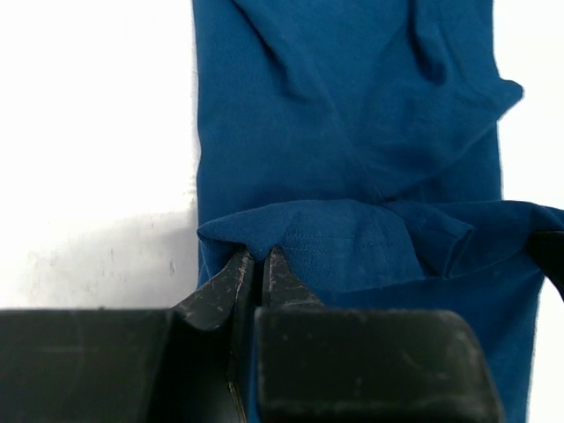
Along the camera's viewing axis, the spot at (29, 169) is 18.0 centimetres out.
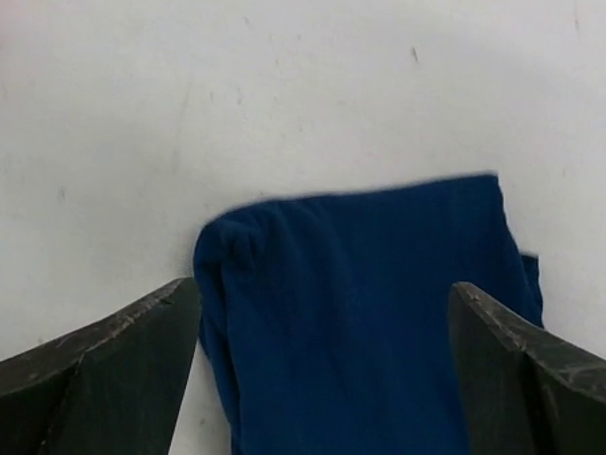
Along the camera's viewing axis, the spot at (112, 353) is 9.8 centimetres out.
